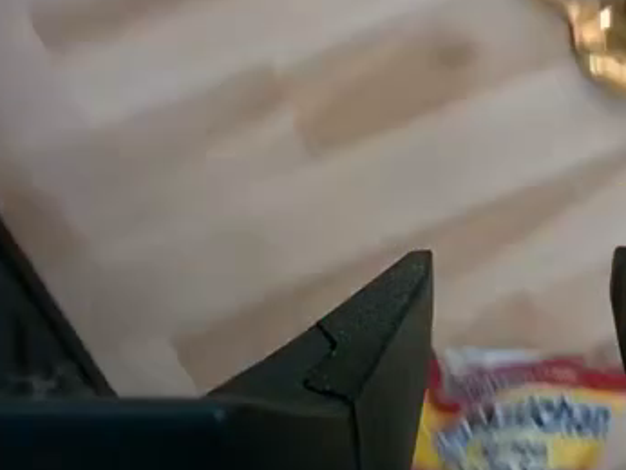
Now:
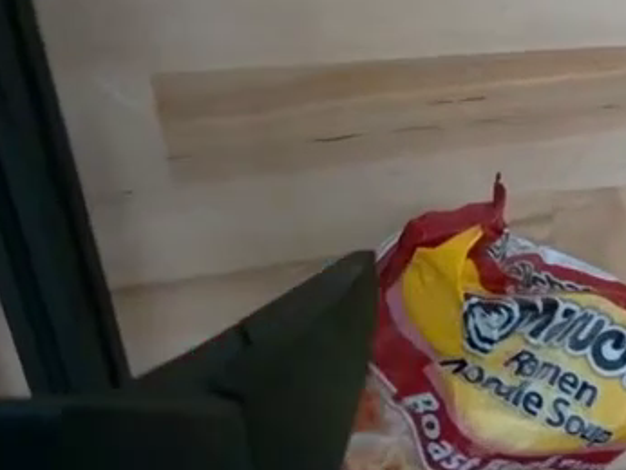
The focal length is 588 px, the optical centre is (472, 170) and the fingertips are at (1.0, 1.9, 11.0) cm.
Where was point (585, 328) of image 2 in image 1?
[523, 408]
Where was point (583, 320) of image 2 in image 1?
[519, 405]
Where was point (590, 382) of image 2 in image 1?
[540, 441]
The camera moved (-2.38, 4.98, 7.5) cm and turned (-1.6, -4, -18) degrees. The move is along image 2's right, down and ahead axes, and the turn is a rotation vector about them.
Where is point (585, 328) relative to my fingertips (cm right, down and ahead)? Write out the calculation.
Same point in image 1: (523, 408)
Lens distortion: small
With the camera's turn undone = (523, 408) rotated by (1.6, 4, 18) degrees = (490, 401)
Shift in x = 490 - 585 = -95 px
Pixels from centre = 490 - 472 = 18 px
Depth = (focal length * move right - pixels from centre * move ahead) / shift = (588 * (-2.38) - 18 * 7.5) / (-95) = (-1399.44 - 135) / (-95) = -1534.44 / (-95) = 16.2 cm
Right of the camera = (x - centre x) * depth / focal length = (585 - 472) * 16.2 / 588 = 3.1 cm
Down from the camera = (y - centre y) * depth / focal length = (328 - 170) * 16.2 / 588 = 4.4 cm
From the fingertips = (right, down, depth) - fingertips = (3.1, 4.4, 16.2) - (1.0, 1.9, 11.0) = (2.1, 2.5, 5.2) cm
Would closing now pinch that exact spot? no
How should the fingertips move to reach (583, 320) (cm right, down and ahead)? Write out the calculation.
Same point in image 1: (519, 405)
Lens distortion: small
With the camera's turn undone = (519, 405) rotated by (1.6, 4, 18) degrees = (487, 397)
Shift in x = 487 - 583 = -96 px
Pixels from centre = 487 - 472 = 15 px
Depth = (focal length * move right - pixels from centre * move ahead) / shift = (588 * (-2.38) - 15 * 7.5) / (-96) = (-1399.44 - 112.5) / (-96) = -1511.94 / (-96) = 15.7 cm
Right of the camera = (x - centre x) * depth / focal length = (583 - 472) * 15.7 / 588 = 3.0 cm
Down from the camera = (y - centre y) * depth / focal length = (320 - 170) * 15.7 / 588 = 4.0 cm
From the fingertips = (right, down, depth) - fingertips = (3.0, 4.0, 15.7) - (1.0, 1.9, 11.0) = (2.0, 2.1, 4.7) cm
Would closing now pinch that exact spot? no
